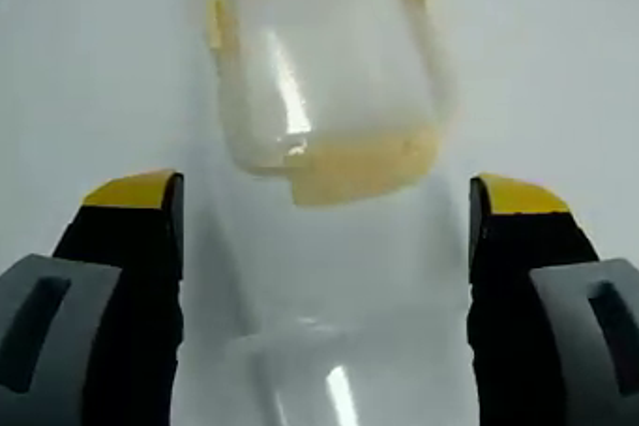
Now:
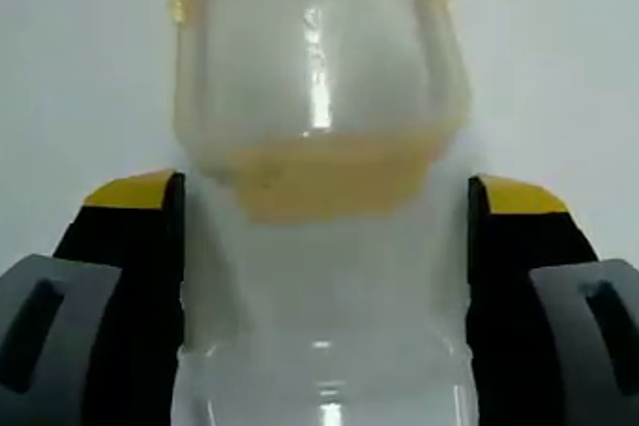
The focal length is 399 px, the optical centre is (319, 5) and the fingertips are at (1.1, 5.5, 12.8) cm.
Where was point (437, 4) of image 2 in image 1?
[429, 20]
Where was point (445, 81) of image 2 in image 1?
[442, 88]
